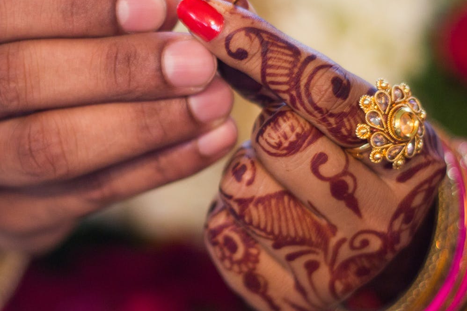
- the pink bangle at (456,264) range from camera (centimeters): 25.0
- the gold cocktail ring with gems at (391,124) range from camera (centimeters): 21.5
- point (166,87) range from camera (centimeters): 22.3
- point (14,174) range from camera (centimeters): 24.0
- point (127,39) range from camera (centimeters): 22.3
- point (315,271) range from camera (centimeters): 23.2
